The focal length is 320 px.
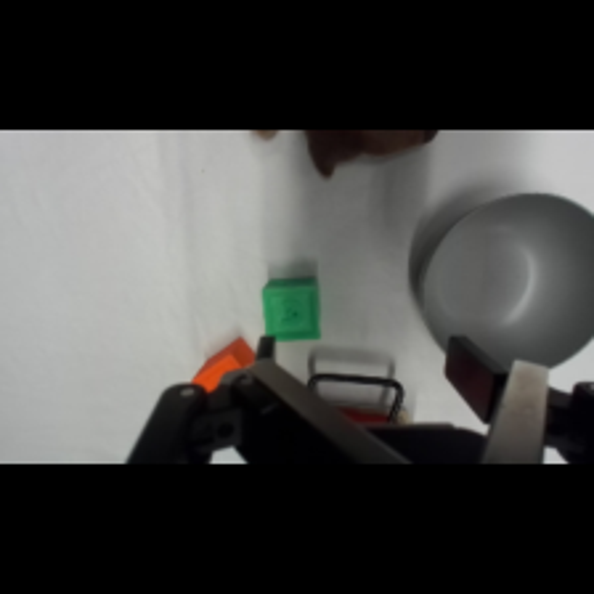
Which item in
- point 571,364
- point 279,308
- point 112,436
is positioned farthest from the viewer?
point 112,436

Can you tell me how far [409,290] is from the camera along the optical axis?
0.361 m

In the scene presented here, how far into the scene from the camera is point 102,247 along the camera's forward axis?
14.37 inches

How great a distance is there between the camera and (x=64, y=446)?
1.409 ft

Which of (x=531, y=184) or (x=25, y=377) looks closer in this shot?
(x=531, y=184)

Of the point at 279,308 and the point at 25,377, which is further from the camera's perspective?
the point at 25,377

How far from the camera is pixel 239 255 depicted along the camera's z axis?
361 mm

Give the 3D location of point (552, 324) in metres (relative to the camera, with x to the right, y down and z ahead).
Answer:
(0.273, 0.026, 0.344)

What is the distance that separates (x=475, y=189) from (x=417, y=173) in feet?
0.207

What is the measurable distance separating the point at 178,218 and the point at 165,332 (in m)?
0.136

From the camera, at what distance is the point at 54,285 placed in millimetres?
378

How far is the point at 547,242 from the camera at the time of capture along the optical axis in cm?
33.0

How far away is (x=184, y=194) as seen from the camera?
348 mm

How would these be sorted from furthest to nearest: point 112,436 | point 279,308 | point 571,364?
point 112,436 → point 571,364 → point 279,308

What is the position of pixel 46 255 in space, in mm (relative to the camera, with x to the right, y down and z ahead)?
(-291, -52, 370)

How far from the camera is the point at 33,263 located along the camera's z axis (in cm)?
37.3

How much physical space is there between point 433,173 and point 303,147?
0.451 ft

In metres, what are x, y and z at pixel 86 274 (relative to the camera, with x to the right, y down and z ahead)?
(-0.247, -0.031, 0.373)

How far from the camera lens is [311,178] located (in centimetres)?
33.9

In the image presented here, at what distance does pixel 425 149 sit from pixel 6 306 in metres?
0.511

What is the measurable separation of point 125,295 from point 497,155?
432mm

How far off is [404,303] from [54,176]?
16.18 inches
